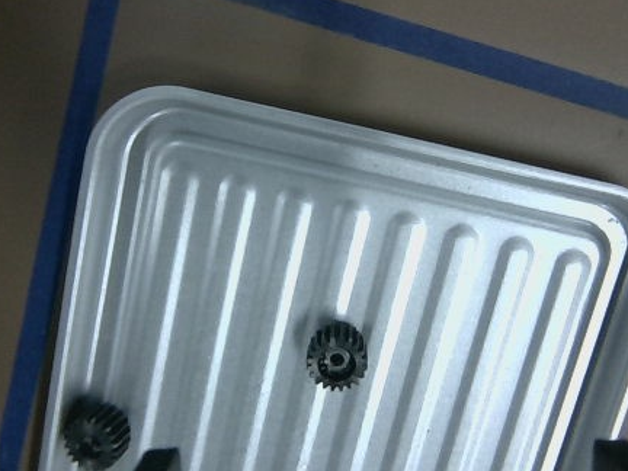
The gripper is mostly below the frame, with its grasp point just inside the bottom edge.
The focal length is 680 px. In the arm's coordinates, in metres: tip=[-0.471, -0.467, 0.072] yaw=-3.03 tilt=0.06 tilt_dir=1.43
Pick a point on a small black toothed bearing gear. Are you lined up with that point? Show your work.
Small black toothed bearing gear: pixel (337, 362)
Where the gripper would land: (370, 344)
Error right in the image ≈ -0.012 m
Error up in the image ≈ -0.006 m
Image right, in the arm's axes = (cos(yaw), sin(yaw)) = (cos(-3.03), sin(-3.03)) = (-0.994, -0.111)
Image up, in the arm's axes = (-sin(yaw), cos(yaw)) = (0.111, -0.994)
Move = error right × image right + error up × image up = -0.012 × (-0.994, -0.111) + (-0.006) × (0.111, -0.994) = (0.011, 0.007) m
New position = tip + move = (-0.471, -0.467) + (0.011, 0.007) = (-0.460, -0.460) m
Length of the move = √(0.011² + 0.007²) = 0.013 m
Lined up (within 0.02 m)? 0.013 < 0.02, so yes
